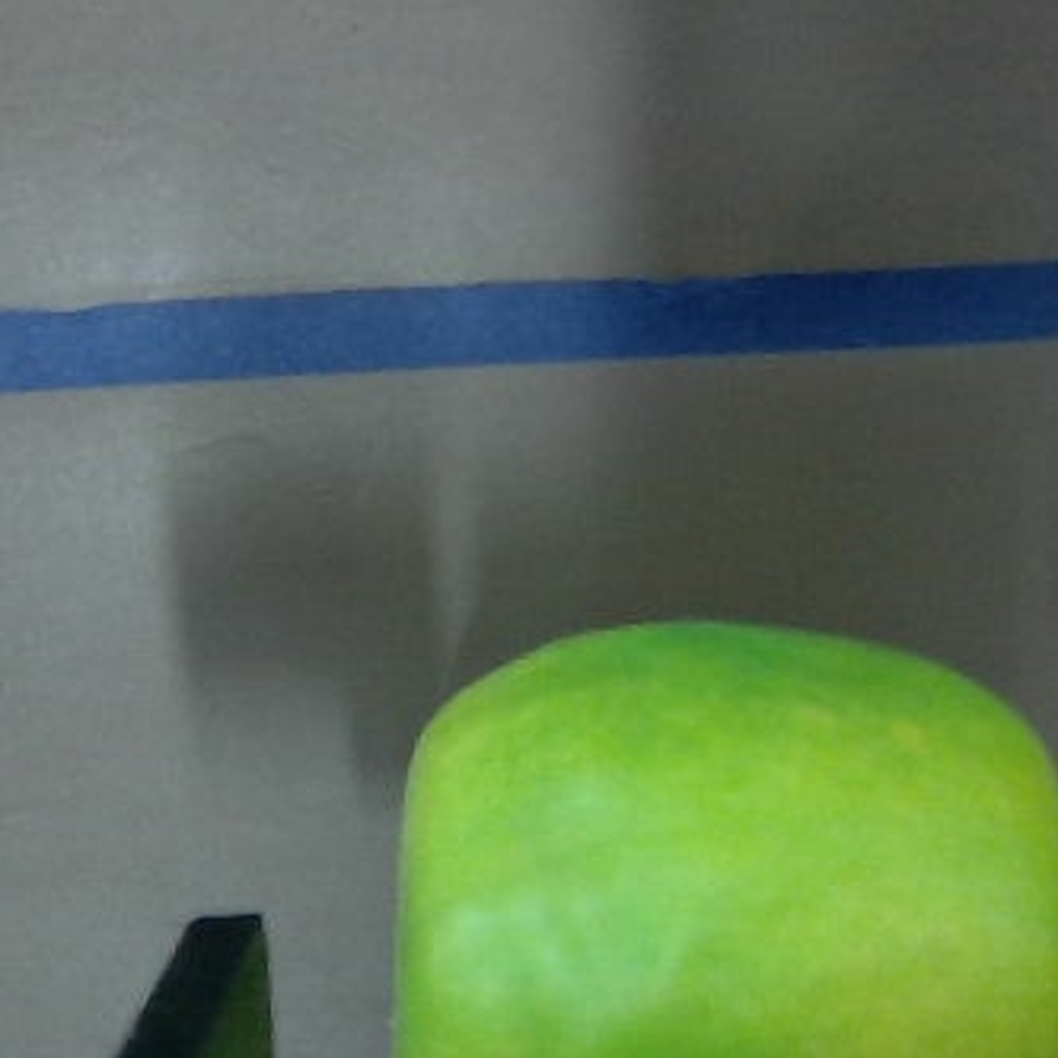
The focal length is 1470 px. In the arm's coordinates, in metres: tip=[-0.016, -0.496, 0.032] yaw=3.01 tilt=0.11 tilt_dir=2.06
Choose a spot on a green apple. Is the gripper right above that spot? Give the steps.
Green apple: at (753, 903)
Going straight down, the gripper lands at: (670, 789)
Gap right in the image ≈ -0.001 m
Gap up in the image ≈ 0.021 m, after correcting for the viewing angle (in raw pixels, the point is below the landing spot)
Image right, in the arm's axes = (cos(yaw), sin(yaw)) = (cos(3.01), sin(3.01)) = (-0.991, 0.131)
Image up, in the arm's axes = (-sin(yaw), cos(yaw)) = (-0.131, -0.991)
Move = gap right · image right + gap up · image up = -0.001 · (-0.991, 0.131) + 0.021 · (-0.131, -0.991) = (-0.002, -0.021) m
Target = tip + move = (-0.016, -0.496) + (-0.002, -0.021) = (-0.018, -0.517) m
Distance to move = √((-0.002)² + (-0.021)²) = 0.021 m
Lined up (within 0.02 m)? 0.021 ≥ 0.02, so no
